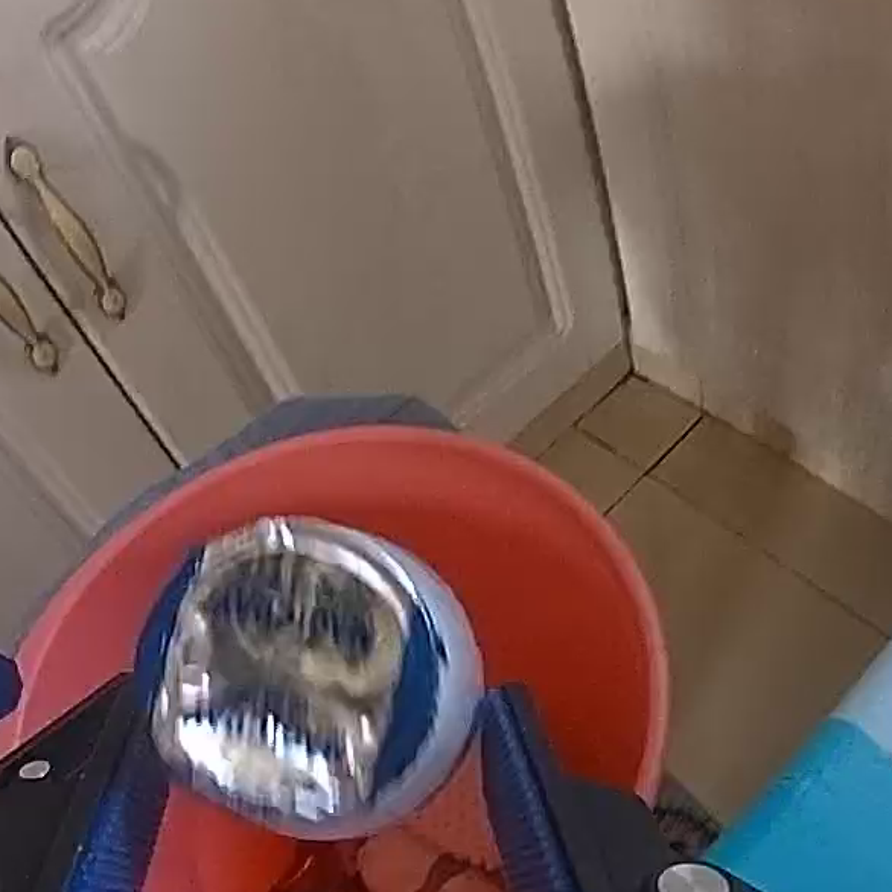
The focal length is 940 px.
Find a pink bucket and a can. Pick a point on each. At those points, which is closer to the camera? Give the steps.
Pink bucket: at (571, 565), depth ≈ 29.5 cm
Can: at (308, 685), depth ≈ 10.3 cm
Depths: 10.3 < 29.5
Answer: can
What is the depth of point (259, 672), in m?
0.104
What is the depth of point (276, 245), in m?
0.589
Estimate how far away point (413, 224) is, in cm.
64.5
